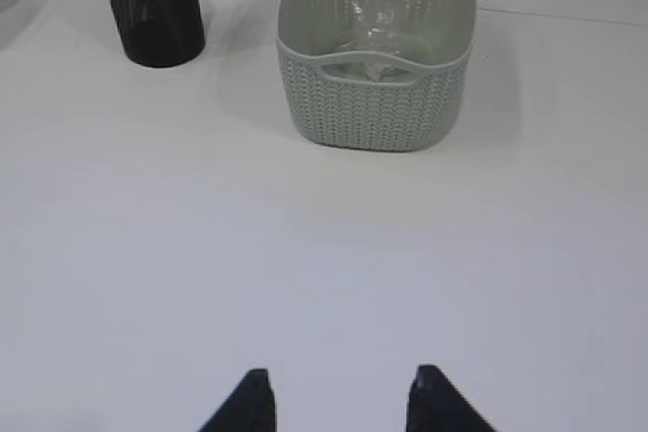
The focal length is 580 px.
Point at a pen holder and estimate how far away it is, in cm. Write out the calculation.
Position in the image: (155, 30)
Opposite edges: (120, 34), (203, 34)
Size in pixels = 203 - 120 = 83 px
True size ≈ 7.6 cm
Distance from the camera = focal length · true size / size in pixels = 580 · 7.6 / 83 = 53.1 cm
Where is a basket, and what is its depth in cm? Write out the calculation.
Position in the image: (371, 114)
Opposite edges: (282, 76), (464, 76)
Size in pixels = 464 - 282 = 182 px
True size ≈ 13.8 cm
Distance from the camera = focal length · true size / size in pixels = 580 · 13.8 / 182 = 44.0 cm
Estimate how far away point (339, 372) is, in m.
0.366
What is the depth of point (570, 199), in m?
0.464
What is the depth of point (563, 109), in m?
0.535
